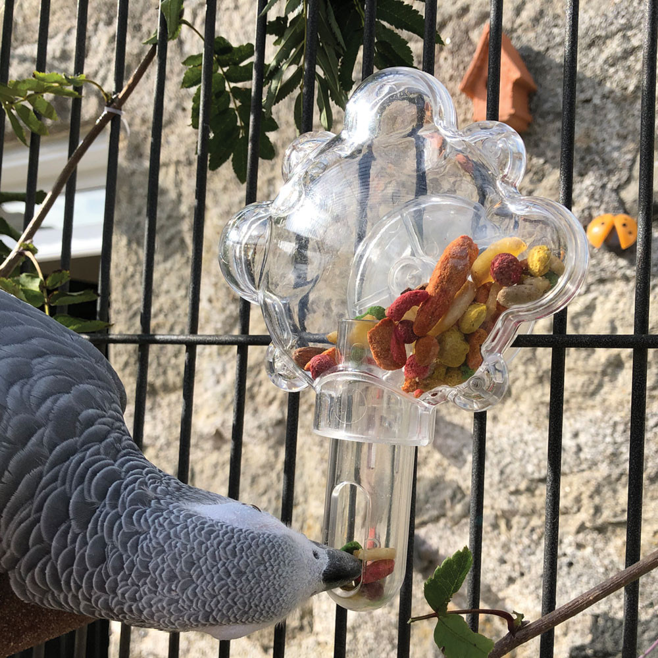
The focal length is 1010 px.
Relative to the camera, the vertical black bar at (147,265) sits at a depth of 15.9 inches.
